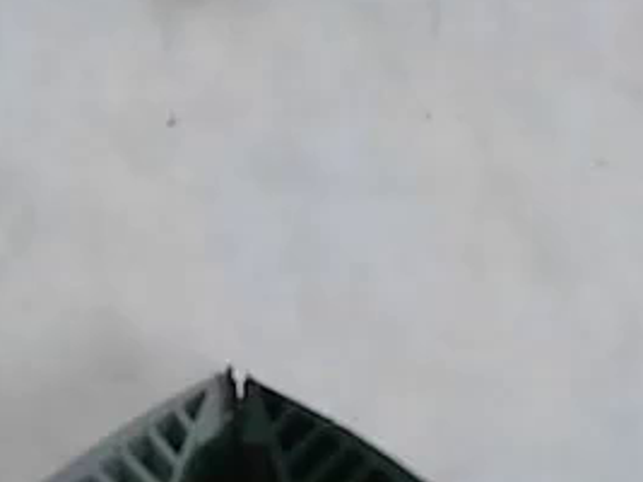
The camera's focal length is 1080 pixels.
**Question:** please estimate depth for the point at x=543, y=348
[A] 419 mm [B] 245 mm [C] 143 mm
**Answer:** [C] 143 mm

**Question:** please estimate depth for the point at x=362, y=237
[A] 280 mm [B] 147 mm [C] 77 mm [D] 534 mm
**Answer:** [B] 147 mm

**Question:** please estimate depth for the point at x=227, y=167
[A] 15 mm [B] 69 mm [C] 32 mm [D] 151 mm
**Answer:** [D] 151 mm

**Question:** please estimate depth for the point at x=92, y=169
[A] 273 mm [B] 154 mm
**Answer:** [B] 154 mm

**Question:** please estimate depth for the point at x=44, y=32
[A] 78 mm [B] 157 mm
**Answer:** [B] 157 mm

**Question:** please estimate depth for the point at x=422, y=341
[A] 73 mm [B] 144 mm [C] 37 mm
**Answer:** [B] 144 mm

